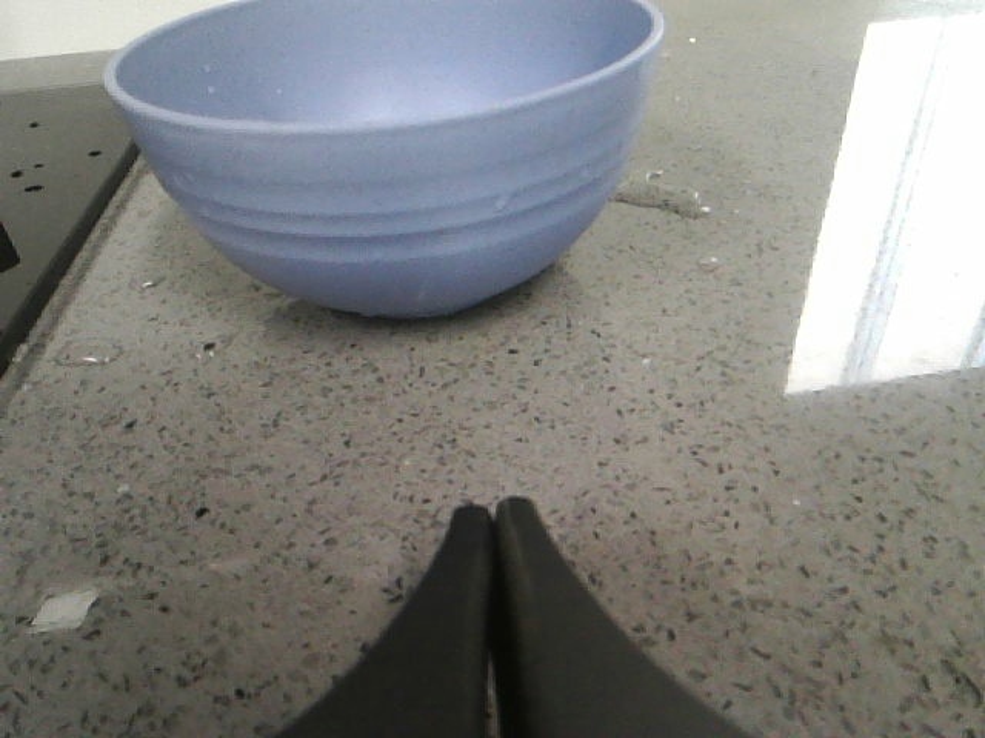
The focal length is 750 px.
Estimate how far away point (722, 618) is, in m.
0.142
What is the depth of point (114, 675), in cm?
13.9
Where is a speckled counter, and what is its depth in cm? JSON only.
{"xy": [693, 509], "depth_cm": 16.3}
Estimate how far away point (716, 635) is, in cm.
13.9
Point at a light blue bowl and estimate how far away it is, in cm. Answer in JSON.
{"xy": [387, 154], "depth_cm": 15.5}
